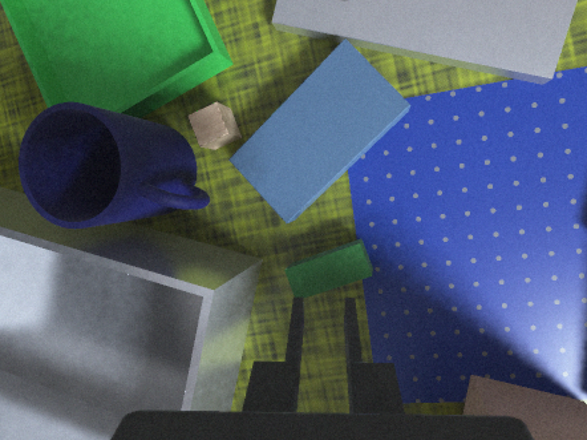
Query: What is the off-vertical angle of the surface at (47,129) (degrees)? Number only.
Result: 0
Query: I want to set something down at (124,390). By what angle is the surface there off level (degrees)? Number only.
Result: 0
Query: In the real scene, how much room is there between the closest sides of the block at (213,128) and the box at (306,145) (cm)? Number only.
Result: 1.4
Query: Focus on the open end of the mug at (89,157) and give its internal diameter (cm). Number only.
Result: 7.5
